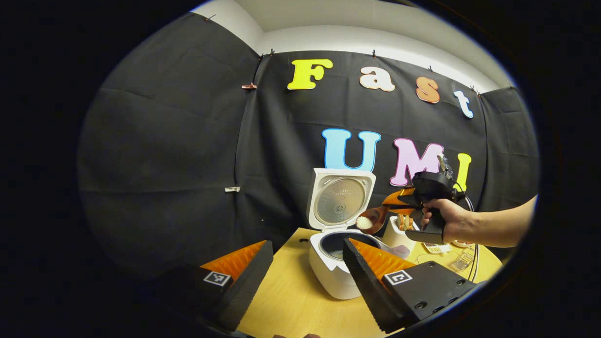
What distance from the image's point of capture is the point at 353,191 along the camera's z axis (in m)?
0.513

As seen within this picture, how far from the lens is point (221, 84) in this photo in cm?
65.9

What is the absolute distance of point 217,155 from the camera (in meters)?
0.740

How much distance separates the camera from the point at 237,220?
86.8cm

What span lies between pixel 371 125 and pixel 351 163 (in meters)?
0.273

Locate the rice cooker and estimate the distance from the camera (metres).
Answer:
(335, 270), 0.283 metres

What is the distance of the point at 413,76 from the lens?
0.661m

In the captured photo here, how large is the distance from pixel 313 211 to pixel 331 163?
1.333 ft

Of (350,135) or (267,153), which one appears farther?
(267,153)

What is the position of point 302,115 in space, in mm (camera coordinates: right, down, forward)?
(8, -353, 855)

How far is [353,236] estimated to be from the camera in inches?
19.92

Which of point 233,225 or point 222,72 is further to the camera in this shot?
point 233,225

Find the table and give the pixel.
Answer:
(289, 304)

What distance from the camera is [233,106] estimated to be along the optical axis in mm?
794

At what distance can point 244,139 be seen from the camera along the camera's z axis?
0.885 meters

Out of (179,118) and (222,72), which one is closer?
(179,118)

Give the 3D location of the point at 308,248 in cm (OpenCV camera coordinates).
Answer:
(3.6, 41.0, 62.0)

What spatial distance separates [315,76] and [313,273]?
45.39 inches

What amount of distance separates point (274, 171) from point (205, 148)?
41.5 centimetres
